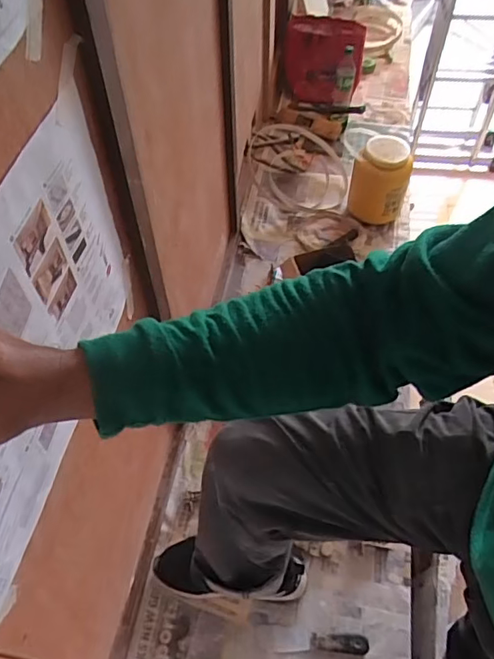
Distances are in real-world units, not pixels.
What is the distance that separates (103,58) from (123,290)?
293mm

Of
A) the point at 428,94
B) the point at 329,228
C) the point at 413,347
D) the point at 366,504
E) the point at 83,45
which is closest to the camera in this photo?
the point at 413,347

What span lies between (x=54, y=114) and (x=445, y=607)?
1.212 m

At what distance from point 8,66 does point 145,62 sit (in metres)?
0.731

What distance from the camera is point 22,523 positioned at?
556 mm

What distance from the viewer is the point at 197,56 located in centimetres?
106.6

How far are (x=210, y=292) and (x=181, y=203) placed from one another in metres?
0.362

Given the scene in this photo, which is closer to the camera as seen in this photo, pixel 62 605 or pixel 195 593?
pixel 62 605

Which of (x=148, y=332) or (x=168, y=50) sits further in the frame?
(x=168, y=50)

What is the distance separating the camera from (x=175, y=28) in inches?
37.69

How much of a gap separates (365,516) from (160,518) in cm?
61.6

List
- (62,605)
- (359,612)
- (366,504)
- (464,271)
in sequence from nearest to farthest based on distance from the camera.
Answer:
1. (464,271)
2. (366,504)
3. (62,605)
4. (359,612)

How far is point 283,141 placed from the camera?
1.616 meters

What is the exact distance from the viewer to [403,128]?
1683 mm

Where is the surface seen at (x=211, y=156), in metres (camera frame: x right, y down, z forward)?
(-0.081, -0.388, 1.191)

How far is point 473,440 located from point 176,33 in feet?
2.825

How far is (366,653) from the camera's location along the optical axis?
95.7cm

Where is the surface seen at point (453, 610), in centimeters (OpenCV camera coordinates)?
(45.4, 61.8, 119.2)

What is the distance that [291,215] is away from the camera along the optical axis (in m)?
1.569

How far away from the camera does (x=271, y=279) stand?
1421 millimetres

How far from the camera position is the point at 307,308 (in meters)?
0.370

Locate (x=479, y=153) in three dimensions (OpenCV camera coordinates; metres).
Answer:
(1.066, -0.808, 2.459)

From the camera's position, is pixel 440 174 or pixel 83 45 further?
pixel 440 174
